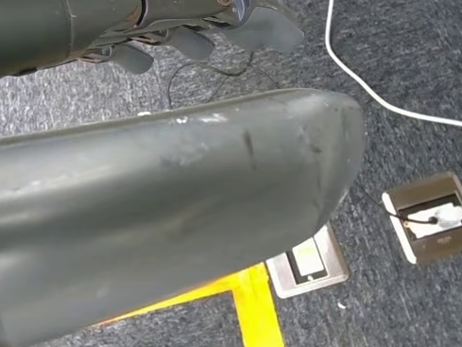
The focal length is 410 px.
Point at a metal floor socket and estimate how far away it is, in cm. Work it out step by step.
Location: (309, 267)
Endpoints: (271, 278), (340, 251)
Apparent span = sqrt((340 - 271)^2 + (278 - 251)^2) = 74 px
Actual span: about 12.0 cm
Depth = focal length * actual span / apparent span = 410 * 12.0 / 74 = 66.5 cm
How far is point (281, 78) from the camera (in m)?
0.760
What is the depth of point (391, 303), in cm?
61.5
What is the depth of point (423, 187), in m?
0.649
